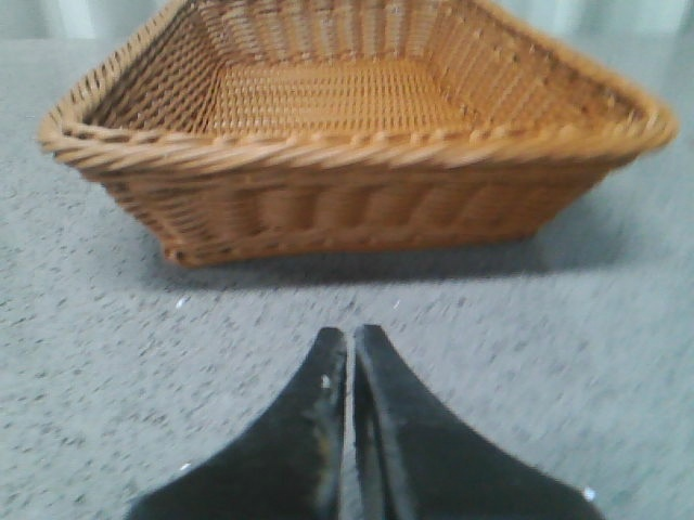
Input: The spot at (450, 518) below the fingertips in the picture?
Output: Yes
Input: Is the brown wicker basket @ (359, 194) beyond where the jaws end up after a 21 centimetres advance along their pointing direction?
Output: No
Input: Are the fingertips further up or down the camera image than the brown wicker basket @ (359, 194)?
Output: Down
